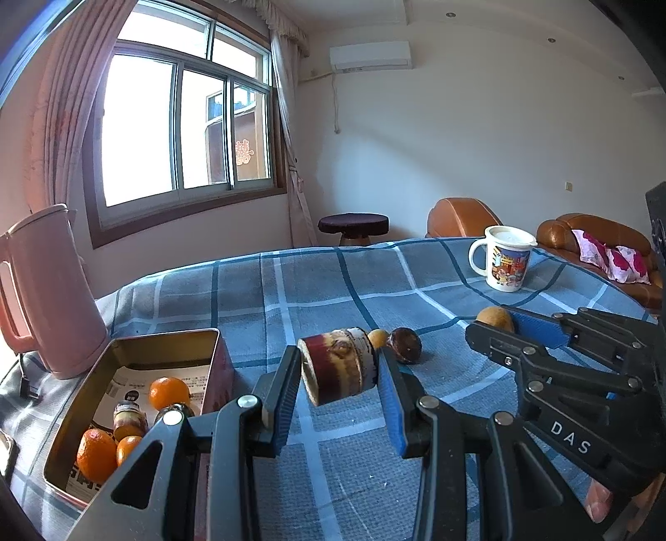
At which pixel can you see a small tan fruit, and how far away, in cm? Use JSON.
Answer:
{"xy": [378, 337], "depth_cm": 26.6}

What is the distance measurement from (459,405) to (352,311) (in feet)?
0.640

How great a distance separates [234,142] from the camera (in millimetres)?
1595

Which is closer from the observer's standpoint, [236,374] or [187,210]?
[236,374]

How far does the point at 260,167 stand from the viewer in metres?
2.127

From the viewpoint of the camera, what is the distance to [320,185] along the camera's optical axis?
8.360ft

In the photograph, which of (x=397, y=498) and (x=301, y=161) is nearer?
(x=397, y=498)

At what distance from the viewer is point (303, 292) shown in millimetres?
381

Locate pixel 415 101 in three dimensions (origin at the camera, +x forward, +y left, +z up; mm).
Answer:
(1936, -788, 1821)

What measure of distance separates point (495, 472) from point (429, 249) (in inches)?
17.38

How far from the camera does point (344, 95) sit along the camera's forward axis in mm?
2075

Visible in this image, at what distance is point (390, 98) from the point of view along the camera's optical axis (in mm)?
1983

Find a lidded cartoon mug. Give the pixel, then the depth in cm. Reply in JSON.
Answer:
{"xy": [506, 258], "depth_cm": 35.7}

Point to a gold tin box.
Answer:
(75, 420)

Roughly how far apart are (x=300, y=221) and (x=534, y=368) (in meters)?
2.521

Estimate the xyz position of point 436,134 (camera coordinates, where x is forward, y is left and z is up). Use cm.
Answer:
(203.4, -98.0, 148.2)

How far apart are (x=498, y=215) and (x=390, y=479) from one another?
276.0 cm

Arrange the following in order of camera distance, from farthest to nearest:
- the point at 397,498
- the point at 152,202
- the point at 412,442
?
the point at 152,202
the point at 397,498
the point at 412,442

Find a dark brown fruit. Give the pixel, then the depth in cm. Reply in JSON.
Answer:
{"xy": [406, 344], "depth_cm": 24.7}

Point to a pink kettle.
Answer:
(46,287)

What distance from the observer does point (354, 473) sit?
0.470 ft

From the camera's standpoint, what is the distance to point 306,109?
222.3 cm
